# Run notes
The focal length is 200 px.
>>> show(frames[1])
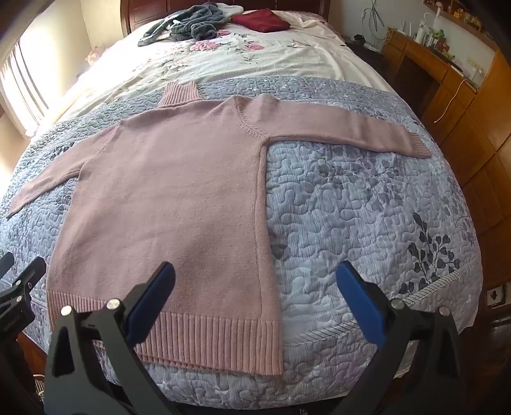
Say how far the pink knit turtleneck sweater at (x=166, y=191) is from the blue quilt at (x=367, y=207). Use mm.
Roughly 348 millimetres in a straight line.
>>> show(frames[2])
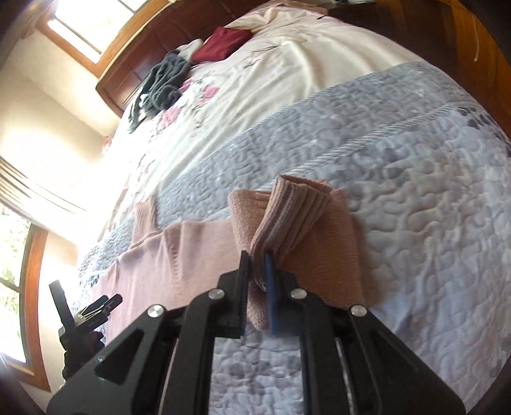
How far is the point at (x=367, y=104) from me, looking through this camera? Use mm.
Roughly 220 millimetres.
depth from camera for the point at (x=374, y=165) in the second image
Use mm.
Roughly 186 millimetres from the viewpoint.
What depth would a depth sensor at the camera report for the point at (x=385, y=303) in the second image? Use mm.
Looks like 131 millimetres.
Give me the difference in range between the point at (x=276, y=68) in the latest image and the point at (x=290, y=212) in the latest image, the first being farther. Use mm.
Looks like 288 millimetres.
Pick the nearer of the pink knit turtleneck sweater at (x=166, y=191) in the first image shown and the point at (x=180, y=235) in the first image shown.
The nearer one is the point at (x=180, y=235) in the first image shown.
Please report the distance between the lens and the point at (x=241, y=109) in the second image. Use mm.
Roughly 401 millimetres.
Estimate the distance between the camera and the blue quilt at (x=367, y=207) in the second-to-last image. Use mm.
Close to 297 millimetres.
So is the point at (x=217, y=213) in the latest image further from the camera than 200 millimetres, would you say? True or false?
True
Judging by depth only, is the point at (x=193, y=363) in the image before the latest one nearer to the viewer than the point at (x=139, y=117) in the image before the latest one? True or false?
True
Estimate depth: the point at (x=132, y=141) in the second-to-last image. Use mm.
Looks like 400 millimetres.
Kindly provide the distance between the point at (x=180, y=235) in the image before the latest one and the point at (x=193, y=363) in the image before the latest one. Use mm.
It's about 190 millimetres.
